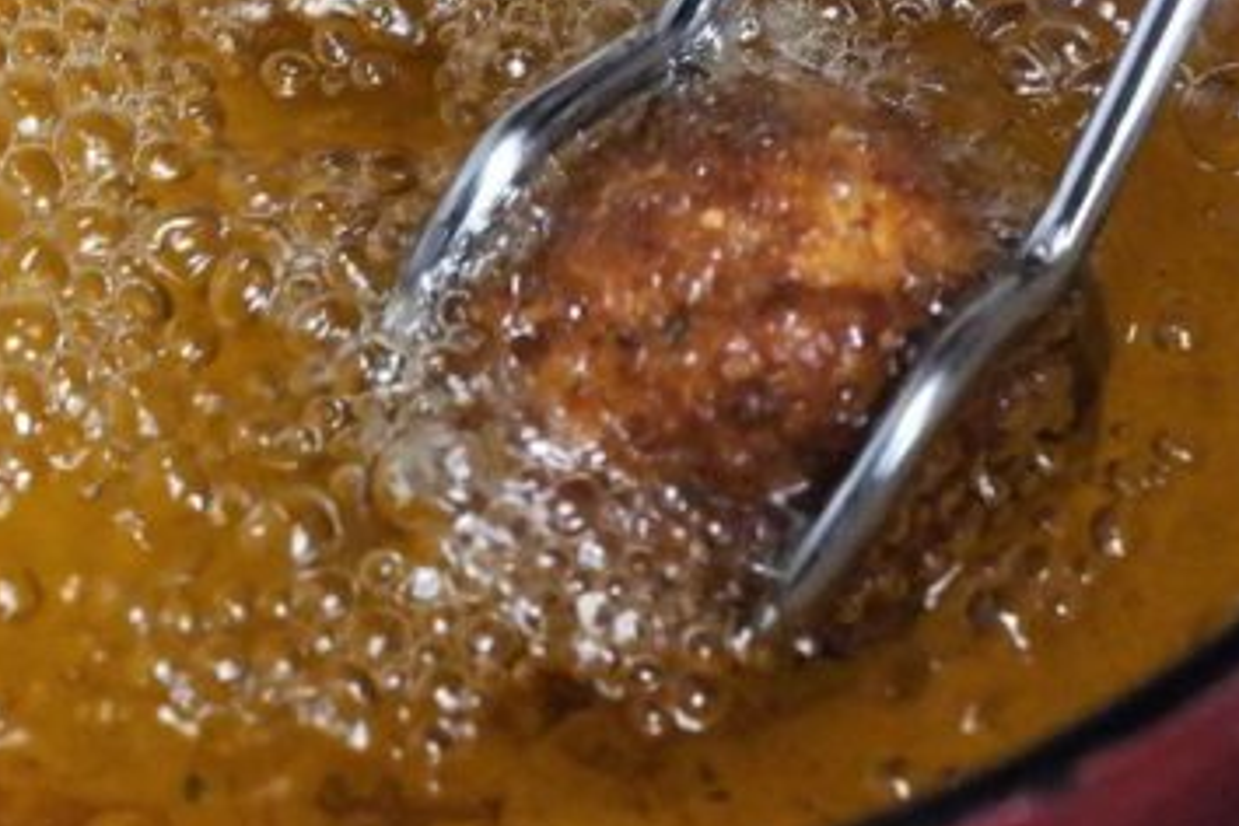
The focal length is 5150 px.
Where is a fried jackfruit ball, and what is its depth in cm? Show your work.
Pixel: (740, 285)
Endpoints: (544, 425), (932, 148)
Size in the image = √((932 − 544)² + (425 − 148)²) = 477 px
Real size ≈ 4.0 cm
Distance = focal length × real size ÷ size in the image = 5150 × 4.0 ÷ 477 = 43.2 cm
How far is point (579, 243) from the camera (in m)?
0.441
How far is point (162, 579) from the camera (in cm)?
43.7
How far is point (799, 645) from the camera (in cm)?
43.0
